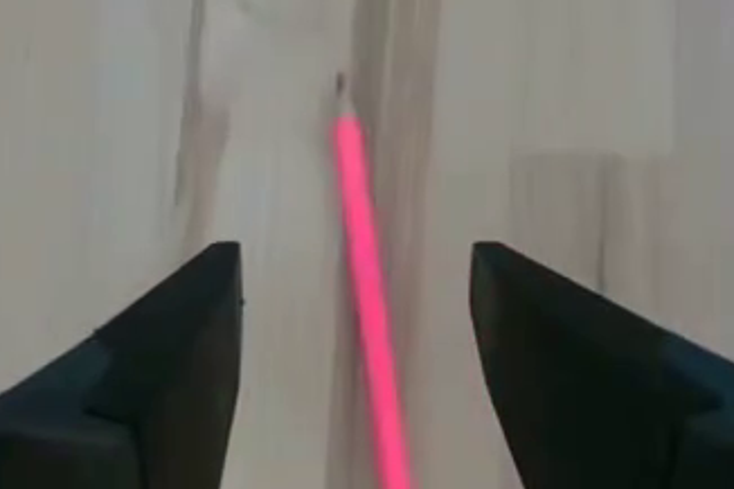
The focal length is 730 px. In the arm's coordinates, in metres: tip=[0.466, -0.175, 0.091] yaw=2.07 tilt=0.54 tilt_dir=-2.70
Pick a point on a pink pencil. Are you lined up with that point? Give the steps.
Pink pencil: pixel (361, 280)
Spot straight below the gripper: (322, 284)
Gap right in the image ≈ 0.011 m
Gap up in the image ≈ 0.001 m
Image right, in the arm's axes = (cos(yaw), sin(yaw)) = (cos(2.07), sin(2.07)) = (-0.479, 0.878)
Image up, in the arm's axes = (-sin(yaw), cos(yaw)) = (-0.878, -0.479)
Move = gap right × image right + gap up × image up = 0.011 × (-0.479, 0.878) + 0.001 × (-0.878, -0.479) = (-0.006, 0.009) m
Goal = tip + move = (0.466, -0.175) + (-0.006, 0.009) = (0.460, -0.166) m
Distance to move = √((-0.006)² + 0.009²) = 0.011 m
Lined up (within 0.02 m)? 0.011 < 0.02, so yes
